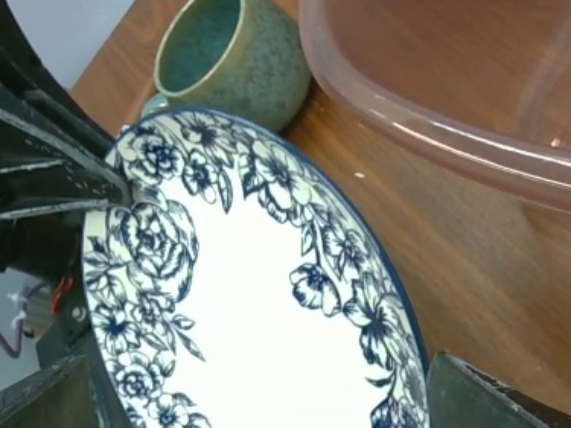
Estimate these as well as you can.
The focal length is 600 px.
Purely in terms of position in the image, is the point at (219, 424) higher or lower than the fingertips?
Lower.
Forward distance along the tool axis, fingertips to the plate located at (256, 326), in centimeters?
Around 8.2 centimeters.
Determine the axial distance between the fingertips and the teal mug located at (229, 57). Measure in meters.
Around 0.292 meters.
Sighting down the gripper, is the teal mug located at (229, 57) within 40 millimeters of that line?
No.
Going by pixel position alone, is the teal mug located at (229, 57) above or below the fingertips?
Above.
